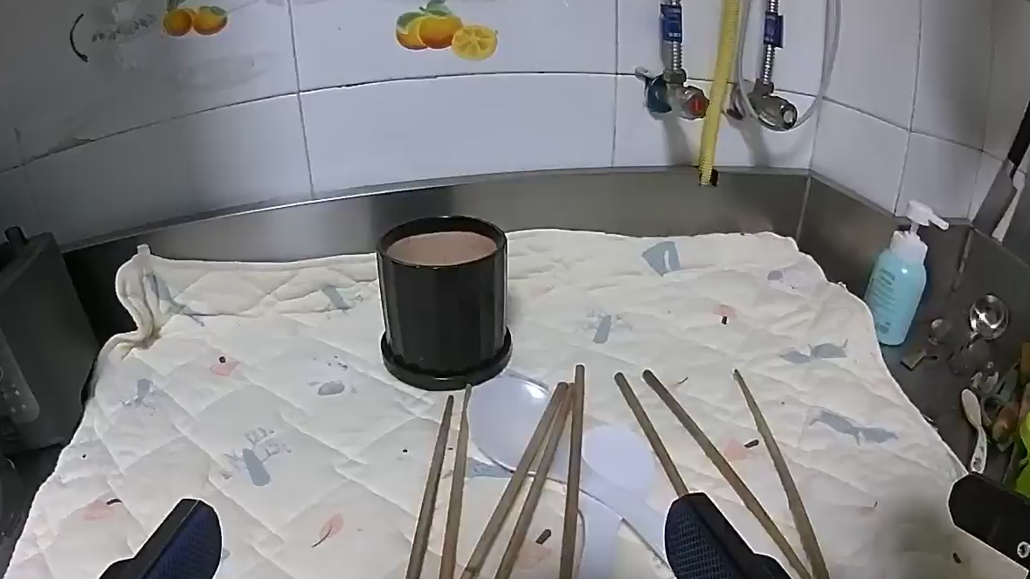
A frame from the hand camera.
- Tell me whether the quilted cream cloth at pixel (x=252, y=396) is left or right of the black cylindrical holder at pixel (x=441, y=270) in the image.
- Left
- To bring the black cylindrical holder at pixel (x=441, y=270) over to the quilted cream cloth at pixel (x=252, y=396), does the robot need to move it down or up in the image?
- Down
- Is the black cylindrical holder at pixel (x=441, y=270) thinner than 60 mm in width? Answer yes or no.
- No
